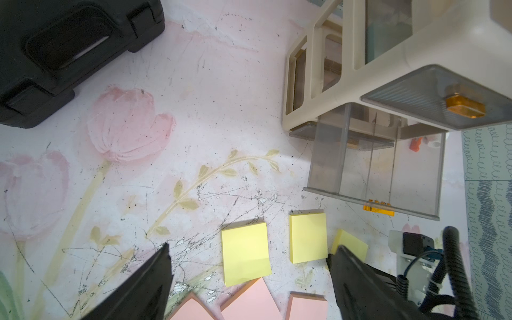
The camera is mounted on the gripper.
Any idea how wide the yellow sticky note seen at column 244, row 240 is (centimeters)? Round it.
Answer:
8 centimeters
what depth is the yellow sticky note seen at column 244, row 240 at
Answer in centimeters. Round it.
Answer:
29 centimeters
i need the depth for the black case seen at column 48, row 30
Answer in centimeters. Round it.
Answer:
20 centimeters
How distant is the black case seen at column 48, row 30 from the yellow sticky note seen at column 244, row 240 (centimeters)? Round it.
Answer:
35 centimeters
